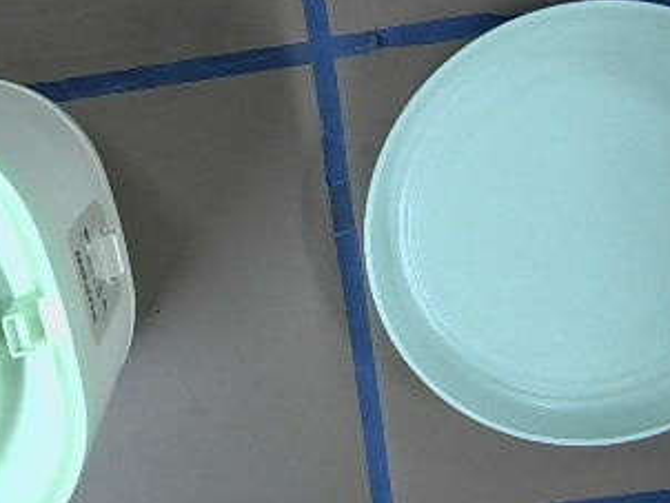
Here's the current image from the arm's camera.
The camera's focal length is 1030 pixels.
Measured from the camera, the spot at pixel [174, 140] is 469 mm away.
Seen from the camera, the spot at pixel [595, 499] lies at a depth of 522 mm.
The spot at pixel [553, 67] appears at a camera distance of 454 mm.
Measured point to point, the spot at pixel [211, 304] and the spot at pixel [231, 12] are 138 mm apart.
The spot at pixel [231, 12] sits 454 mm from the camera.
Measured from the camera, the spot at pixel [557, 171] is 470 mm away.
